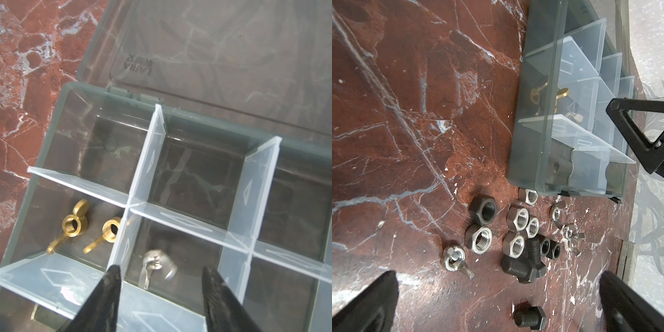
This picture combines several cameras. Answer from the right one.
The range from the camera to the grey organiser case at (543, 116) is seven inches.
Point (540, 92) appears at a camera distance of eight inches.
The distance between the lens and point (342, 56) is five inches.
Between point (493, 207) and point (505, 302), the nearer to the camera turns out to be point (493, 207).
Point (415, 40) sits six inches from the camera.
A string stretched from point (477, 123) to point (540, 92) would measure three inches.
Judging by eye, point (477, 123) is seven inches from the camera.
Point (420, 240) is at a depth of six inches.
